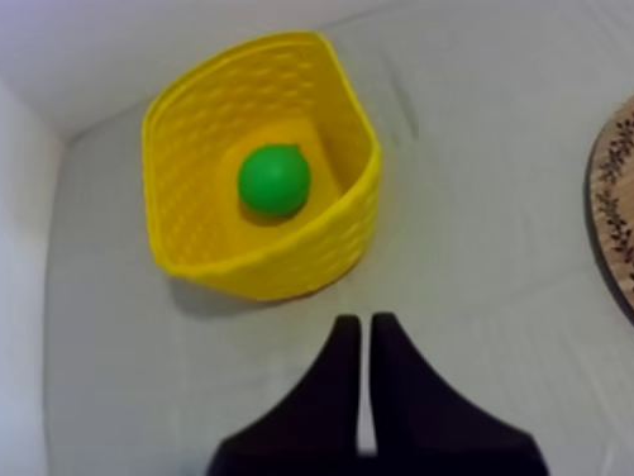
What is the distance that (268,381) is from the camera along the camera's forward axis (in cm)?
42.1

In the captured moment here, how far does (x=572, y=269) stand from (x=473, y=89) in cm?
22.7

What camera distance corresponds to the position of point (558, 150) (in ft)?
1.41

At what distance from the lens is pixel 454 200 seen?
44.3 centimetres

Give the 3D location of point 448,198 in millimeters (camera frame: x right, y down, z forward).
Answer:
(123, -38, 446)

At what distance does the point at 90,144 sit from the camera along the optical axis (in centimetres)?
64.8

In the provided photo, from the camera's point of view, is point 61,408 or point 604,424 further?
point 61,408

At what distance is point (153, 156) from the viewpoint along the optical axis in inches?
17.01

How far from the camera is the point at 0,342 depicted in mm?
463

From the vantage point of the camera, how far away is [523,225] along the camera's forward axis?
1.343 ft

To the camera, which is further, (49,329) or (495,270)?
(49,329)

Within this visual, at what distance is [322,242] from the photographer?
0.36 m

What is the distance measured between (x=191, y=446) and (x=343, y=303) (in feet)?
0.64

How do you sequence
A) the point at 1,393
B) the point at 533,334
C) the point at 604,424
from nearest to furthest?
the point at 604,424
the point at 533,334
the point at 1,393

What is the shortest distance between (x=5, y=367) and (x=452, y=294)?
1.581 ft

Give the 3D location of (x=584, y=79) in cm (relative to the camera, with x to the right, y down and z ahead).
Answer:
(28.7, -17.5, 45.5)

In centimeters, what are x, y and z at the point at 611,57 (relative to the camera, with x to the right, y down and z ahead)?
(33.1, -20.8, 45.4)

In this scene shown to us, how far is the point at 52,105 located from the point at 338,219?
514 millimetres

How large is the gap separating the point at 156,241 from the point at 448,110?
0.32m

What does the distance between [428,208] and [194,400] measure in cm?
28.6

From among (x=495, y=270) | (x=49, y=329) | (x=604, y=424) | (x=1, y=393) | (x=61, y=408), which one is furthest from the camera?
(x=49, y=329)

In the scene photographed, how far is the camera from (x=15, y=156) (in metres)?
0.56

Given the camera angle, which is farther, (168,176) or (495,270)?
(168,176)
